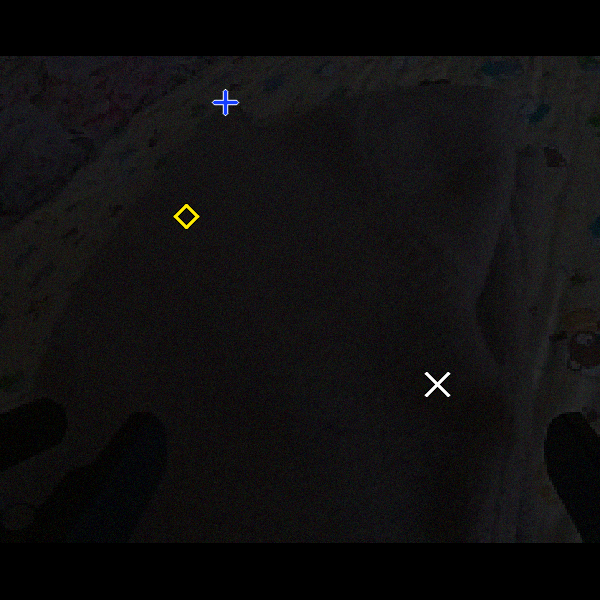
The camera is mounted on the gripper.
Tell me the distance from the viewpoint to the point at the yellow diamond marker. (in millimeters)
232 mm or so.

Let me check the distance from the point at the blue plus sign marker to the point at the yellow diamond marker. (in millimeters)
About 293 mm apart.

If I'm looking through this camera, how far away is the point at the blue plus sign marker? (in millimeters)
474 mm or so.

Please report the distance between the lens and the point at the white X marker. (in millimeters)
Roughly 129 mm from the viewpoint.

